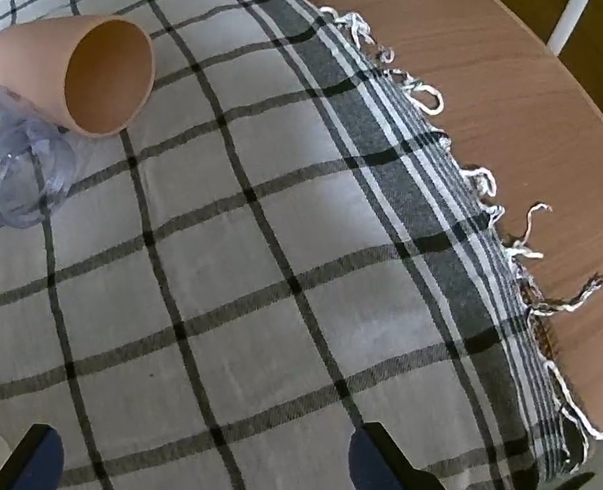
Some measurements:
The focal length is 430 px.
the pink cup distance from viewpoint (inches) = 9.3
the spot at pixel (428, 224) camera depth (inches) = 8.8
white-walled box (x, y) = Not visible
